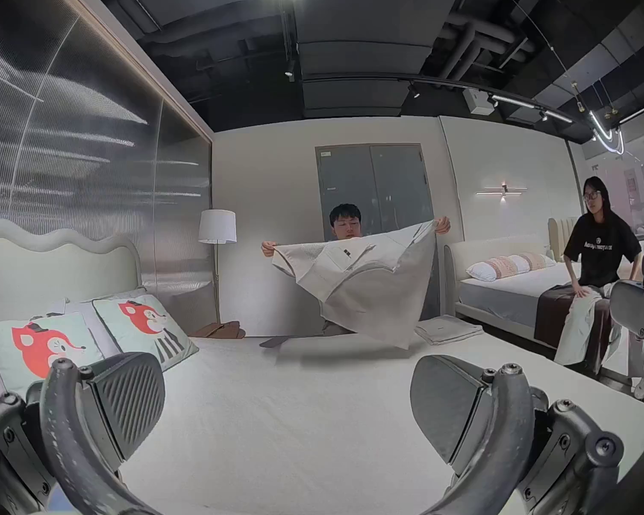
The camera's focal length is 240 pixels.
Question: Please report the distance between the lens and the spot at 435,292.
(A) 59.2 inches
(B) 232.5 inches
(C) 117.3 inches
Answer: C

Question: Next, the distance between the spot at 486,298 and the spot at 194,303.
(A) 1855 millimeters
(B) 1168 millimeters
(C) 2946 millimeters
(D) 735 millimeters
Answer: C

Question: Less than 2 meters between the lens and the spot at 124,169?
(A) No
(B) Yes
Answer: B

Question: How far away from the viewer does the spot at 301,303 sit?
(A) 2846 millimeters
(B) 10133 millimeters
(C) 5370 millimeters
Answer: A

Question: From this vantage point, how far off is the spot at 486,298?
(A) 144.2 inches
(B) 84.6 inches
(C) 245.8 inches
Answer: B

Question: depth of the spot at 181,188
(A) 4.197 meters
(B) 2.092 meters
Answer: B

